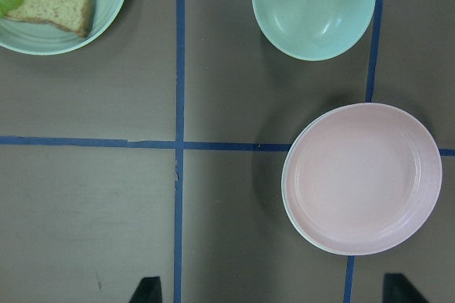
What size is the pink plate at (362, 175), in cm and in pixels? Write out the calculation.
Physical span ≈ 20.5 cm
Opposite edges: (282, 179), (441, 179)
Apparent span = 441 - 282 = 159 px
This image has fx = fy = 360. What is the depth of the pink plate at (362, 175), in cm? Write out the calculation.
Distance = focal length · physical span / apparent span = 360 · 20.5 / 159 = 46.4 cm
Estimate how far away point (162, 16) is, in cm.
43.7
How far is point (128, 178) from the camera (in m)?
0.469
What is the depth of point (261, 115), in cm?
46.9
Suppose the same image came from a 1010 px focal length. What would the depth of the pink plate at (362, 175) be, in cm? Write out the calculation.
Distance = focal length · physical span / apparent span = 1010 · 20.5 / 159 = 130.2 cm
